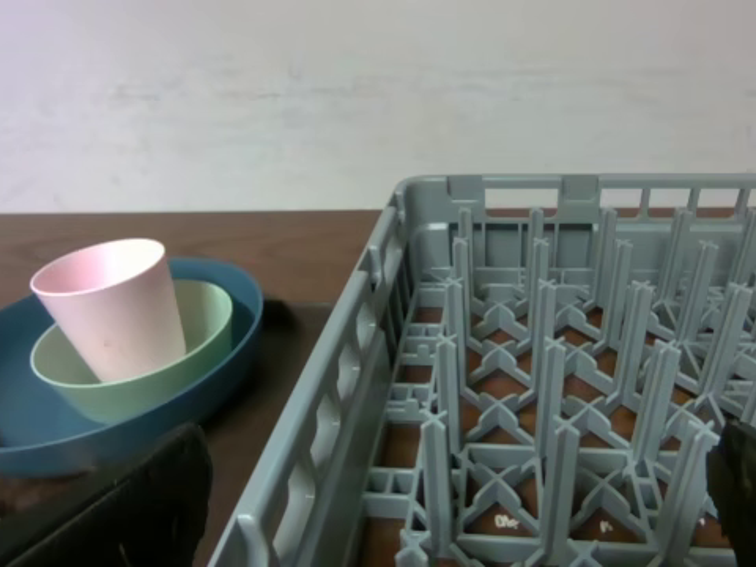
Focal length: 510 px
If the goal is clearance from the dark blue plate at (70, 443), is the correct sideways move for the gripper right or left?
right
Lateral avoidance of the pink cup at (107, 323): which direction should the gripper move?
right
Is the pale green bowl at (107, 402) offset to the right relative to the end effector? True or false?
false
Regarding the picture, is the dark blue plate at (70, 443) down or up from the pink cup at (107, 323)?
down
